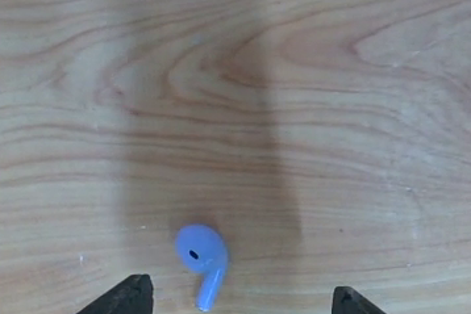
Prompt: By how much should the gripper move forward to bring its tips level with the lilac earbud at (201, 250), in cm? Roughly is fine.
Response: 2 cm

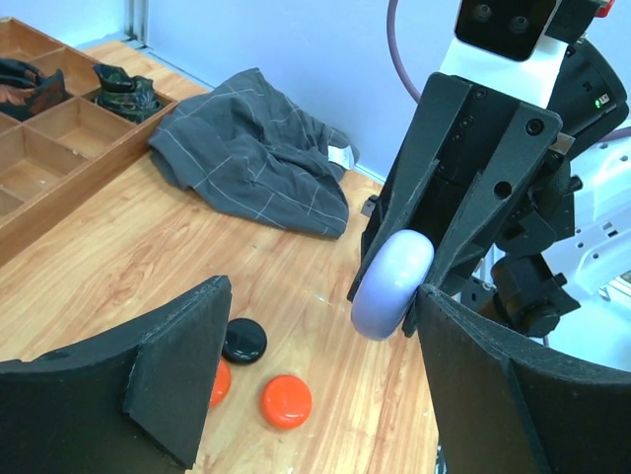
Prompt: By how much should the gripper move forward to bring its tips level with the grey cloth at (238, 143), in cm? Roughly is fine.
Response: 35 cm

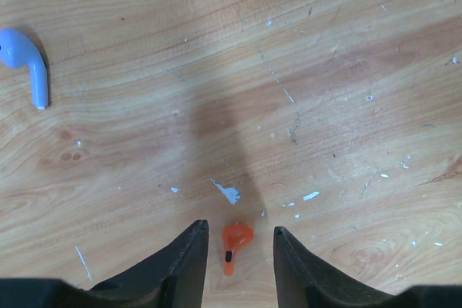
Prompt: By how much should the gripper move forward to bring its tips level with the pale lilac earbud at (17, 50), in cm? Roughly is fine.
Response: 4 cm

